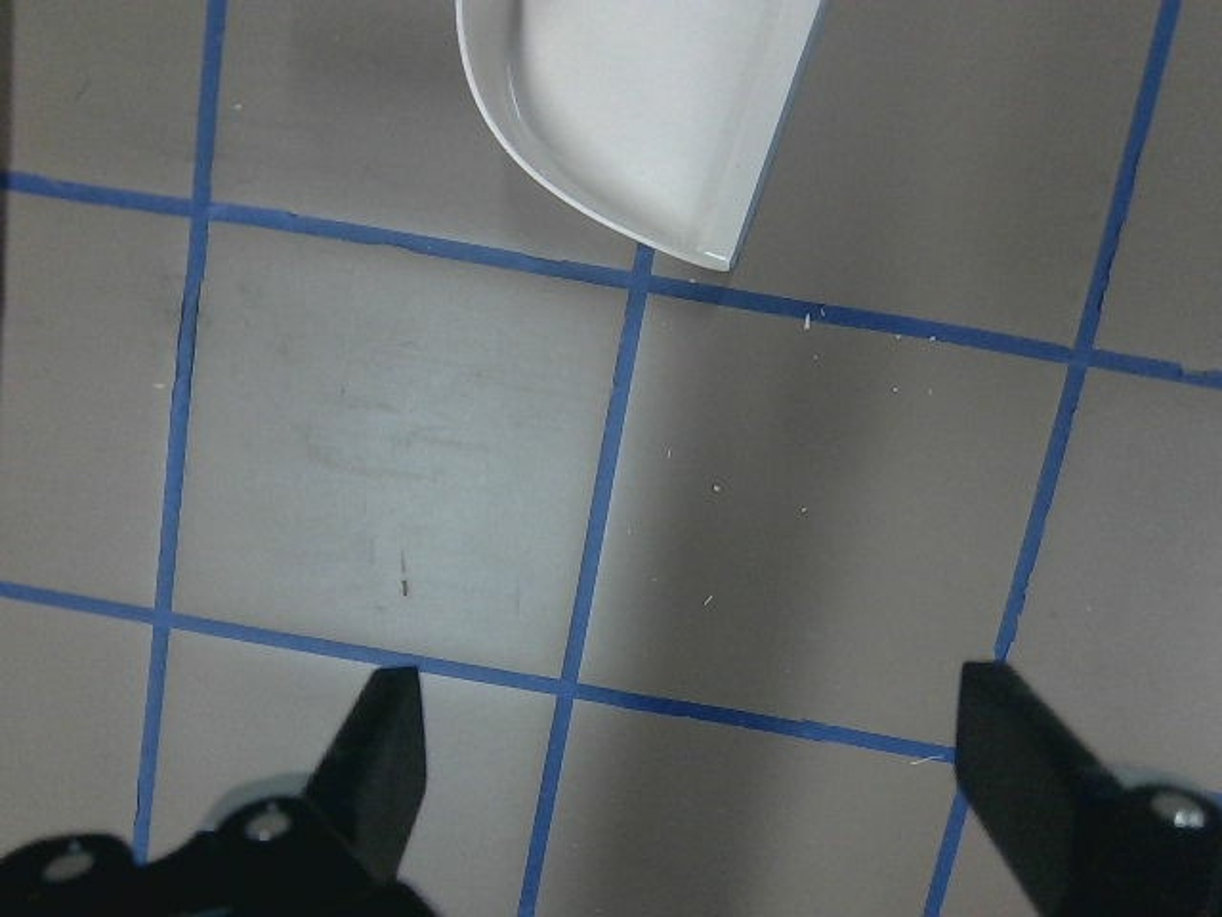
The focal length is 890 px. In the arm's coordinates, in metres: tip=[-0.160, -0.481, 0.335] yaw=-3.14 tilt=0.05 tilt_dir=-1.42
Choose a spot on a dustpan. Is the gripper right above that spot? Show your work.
Dustpan: pixel (629, 104)
Spot straight below the gripper: (666, 432)
Error right in the image ≈ -0.019 m
Error up in the image ≈ 0.171 m
Image right, in the arm's axes = (cos(yaw), sin(yaw)) = (cos(-3.14), sin(-3.14)) = (-1.000, -0.002)
Image up, in the arm's axes = (-sin(yaw), cos(yaw)) = (0.002, -1.000)
Move = error right × image right + error up × image up = -0.019 × (-1.000, -0.002) + 0.171 × (0.002, -1.000) = (0.019, -0.171) m
Target = tip + move = (-0.160, -0.481) + (0.019, -0.171) = (-0.141, -0.652) m
Length of the move = √(0.019² + (-0.171)²) = 0.172 m
Lined up (within 0.02 m)? 0.172 ≥ 0.02, so no
